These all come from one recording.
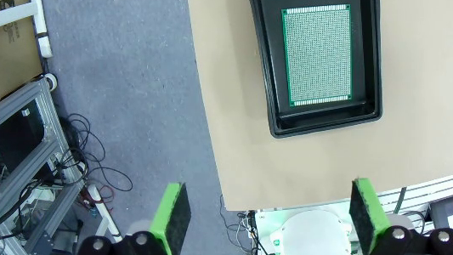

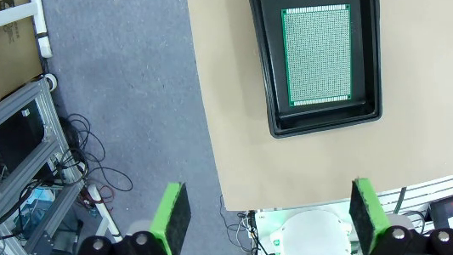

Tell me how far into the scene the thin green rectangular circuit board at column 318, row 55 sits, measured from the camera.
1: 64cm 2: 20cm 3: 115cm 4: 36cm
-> 4
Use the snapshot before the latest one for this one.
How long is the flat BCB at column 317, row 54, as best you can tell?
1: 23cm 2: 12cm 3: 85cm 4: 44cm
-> 2
